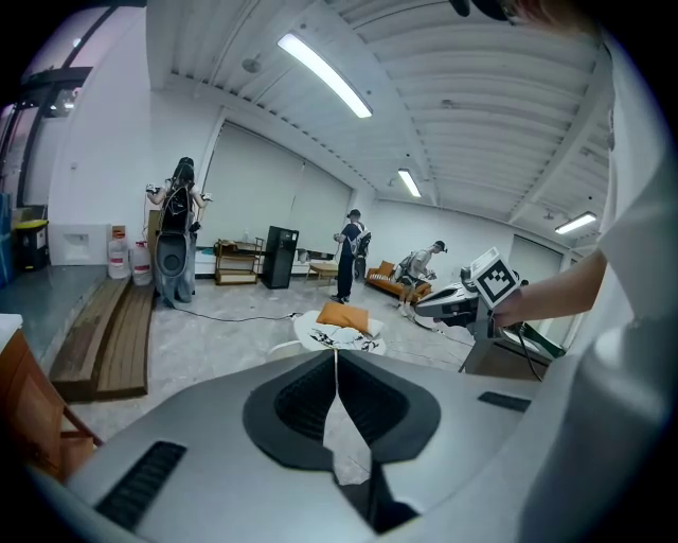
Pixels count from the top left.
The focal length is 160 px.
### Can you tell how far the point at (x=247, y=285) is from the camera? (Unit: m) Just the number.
2.45

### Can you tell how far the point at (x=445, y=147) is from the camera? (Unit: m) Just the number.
1.79

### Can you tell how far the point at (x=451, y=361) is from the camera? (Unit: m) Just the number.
1.78

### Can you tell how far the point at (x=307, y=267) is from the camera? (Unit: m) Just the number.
3.72

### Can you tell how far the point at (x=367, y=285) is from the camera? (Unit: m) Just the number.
4.66

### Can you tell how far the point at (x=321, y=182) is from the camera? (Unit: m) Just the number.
3.48

